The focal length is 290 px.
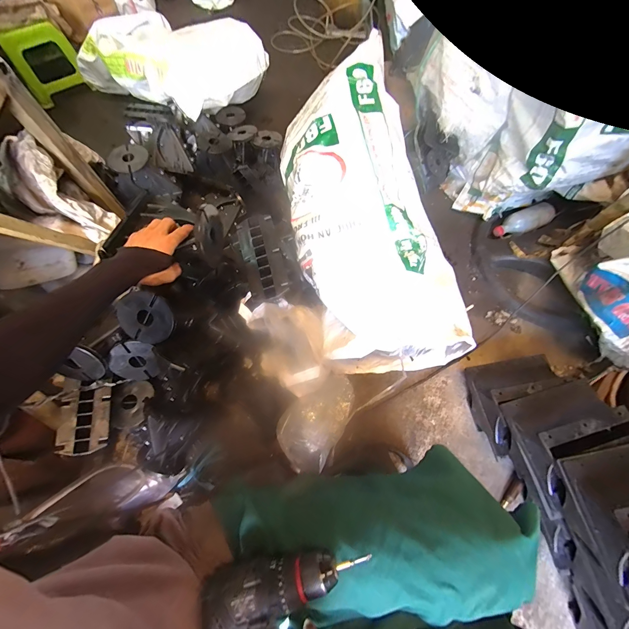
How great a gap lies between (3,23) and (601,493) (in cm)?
254.6

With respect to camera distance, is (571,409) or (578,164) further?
(578,164)

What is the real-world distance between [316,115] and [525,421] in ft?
3.306

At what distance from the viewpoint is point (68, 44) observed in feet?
4.509

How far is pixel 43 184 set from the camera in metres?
0.676

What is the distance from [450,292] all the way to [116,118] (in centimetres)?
184.5

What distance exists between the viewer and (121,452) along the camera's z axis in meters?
0.799

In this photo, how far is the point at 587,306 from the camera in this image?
2.378 ft

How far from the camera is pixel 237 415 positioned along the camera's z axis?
0.803 meters

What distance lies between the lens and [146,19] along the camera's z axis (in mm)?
1356

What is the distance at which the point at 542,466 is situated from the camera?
0.621 meters

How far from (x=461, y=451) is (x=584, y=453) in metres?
0.252

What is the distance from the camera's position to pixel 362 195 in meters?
0.763

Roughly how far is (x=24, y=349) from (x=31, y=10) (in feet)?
5.988

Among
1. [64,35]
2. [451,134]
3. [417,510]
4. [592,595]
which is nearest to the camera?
[417,510]

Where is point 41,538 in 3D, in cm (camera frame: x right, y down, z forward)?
(-55.8, 45.8, 58.8)

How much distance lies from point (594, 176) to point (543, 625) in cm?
119.1

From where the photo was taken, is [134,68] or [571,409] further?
[134,68]

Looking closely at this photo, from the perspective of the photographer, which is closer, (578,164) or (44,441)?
(44,441)

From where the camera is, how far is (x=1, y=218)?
1.854 ft

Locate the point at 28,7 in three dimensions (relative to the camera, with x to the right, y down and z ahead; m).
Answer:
(-1.226, -1.316, 1.231)

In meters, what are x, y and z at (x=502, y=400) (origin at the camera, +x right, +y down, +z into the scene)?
(0.492, 0.223, 0.751)

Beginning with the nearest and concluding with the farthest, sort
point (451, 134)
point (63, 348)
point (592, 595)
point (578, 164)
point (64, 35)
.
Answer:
point (63, 348) → point (592, 595) → point (578, 164) → point (451, 134) → point (64, 35)
